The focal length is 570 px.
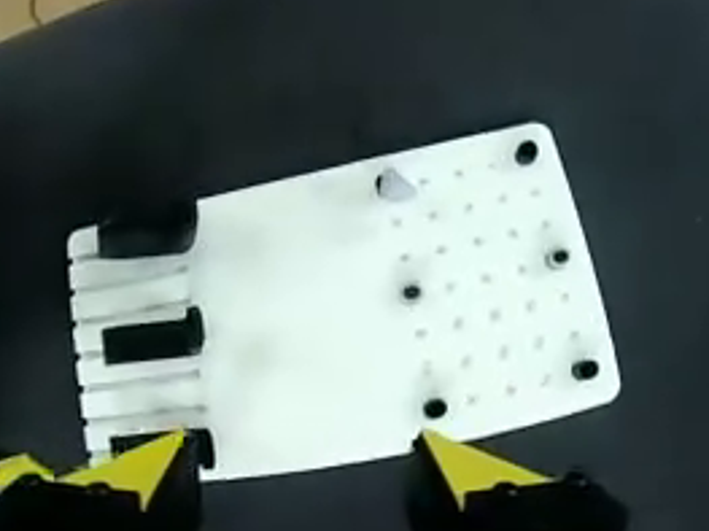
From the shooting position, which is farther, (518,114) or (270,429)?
(518,114)

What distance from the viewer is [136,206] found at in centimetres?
33.4

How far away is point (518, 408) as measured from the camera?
277mm

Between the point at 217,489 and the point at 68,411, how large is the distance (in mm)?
107

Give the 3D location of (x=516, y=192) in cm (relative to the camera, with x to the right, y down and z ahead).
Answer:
(8.8, -3.9, 30.1)

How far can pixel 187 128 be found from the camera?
1.121 feet

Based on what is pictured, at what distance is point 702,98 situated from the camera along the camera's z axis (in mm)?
305

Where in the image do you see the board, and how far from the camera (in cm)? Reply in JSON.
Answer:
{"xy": [357, 295], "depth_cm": 30.0}

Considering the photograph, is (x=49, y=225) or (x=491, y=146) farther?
(x=49, y=225)

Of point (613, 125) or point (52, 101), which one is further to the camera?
point (52, 101)

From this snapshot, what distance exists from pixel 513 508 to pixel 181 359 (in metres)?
0.25

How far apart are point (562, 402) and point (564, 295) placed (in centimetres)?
5.6

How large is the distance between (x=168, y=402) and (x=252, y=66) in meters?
0.21

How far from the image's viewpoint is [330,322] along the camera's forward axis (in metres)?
0.30

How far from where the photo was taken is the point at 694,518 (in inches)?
10.07

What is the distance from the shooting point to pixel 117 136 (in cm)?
34.7

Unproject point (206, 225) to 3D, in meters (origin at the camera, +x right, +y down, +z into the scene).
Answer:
(-0.084, -0.023, 0.318)

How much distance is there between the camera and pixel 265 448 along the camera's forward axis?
0.29 m
